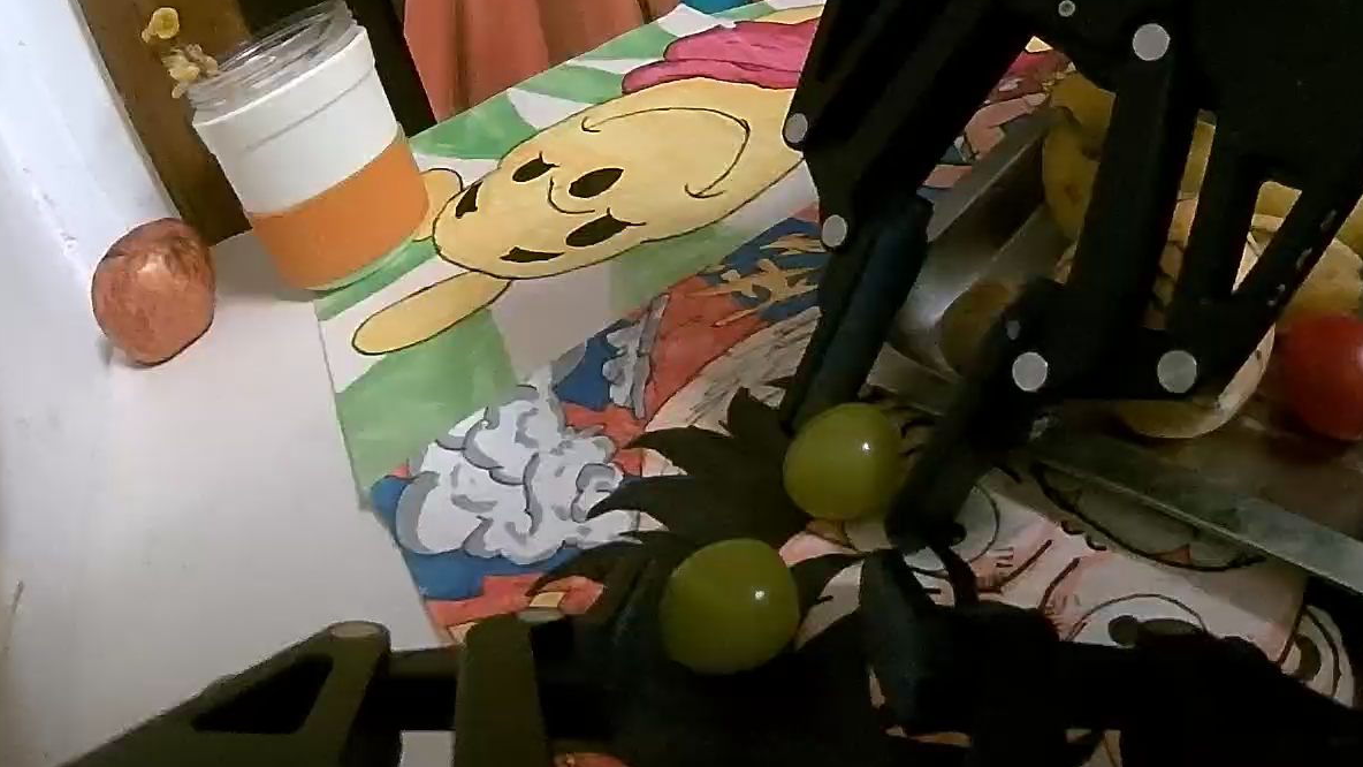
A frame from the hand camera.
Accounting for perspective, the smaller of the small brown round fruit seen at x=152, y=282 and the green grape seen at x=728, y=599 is the green grape.
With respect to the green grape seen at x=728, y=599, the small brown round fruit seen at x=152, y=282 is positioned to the left in the frame.
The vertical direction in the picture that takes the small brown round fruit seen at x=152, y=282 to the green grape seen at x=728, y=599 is down.
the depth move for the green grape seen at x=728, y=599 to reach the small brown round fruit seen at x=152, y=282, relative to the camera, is farther
